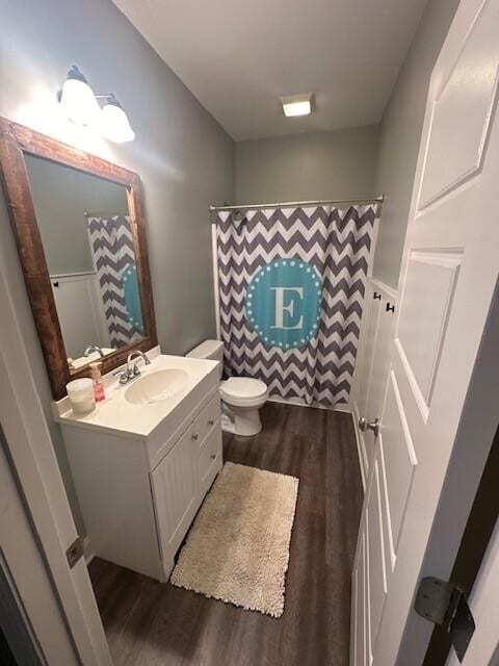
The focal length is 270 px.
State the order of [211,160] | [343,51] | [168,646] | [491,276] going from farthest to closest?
[211,160] → [343,51] → [168,646] → [491,276]

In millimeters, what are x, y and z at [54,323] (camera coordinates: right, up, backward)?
(-772, 39, -1072)

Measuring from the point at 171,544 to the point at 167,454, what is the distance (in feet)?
1.53

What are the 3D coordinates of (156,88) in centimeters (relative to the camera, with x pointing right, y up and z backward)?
(-54, 142, -158)

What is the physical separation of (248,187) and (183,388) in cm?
232

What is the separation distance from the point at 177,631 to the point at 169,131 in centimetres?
258

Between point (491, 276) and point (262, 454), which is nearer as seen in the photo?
point (491, 276)

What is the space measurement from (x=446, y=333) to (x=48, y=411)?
1.37m

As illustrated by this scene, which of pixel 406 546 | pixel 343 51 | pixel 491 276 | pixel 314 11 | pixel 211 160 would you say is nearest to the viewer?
pixel 491 276

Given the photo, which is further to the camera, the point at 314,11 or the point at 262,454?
the point at 262,454

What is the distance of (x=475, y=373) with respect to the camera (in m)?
0.32

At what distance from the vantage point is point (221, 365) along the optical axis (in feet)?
8.36

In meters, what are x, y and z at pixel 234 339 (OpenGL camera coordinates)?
(-0.15, -0.07, -2.69)

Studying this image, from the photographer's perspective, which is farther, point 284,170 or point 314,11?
point 284,170

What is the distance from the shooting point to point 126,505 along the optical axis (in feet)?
3.84

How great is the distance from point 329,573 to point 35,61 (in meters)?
2.43

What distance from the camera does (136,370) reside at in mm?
1494

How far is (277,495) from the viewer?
5.51 feet

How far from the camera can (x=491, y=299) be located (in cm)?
31

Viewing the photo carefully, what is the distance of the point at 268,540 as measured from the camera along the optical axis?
143cm

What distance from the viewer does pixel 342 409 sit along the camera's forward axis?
8.46 feet

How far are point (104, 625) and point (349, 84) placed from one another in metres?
3.23

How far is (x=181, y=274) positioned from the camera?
1997 millimetres
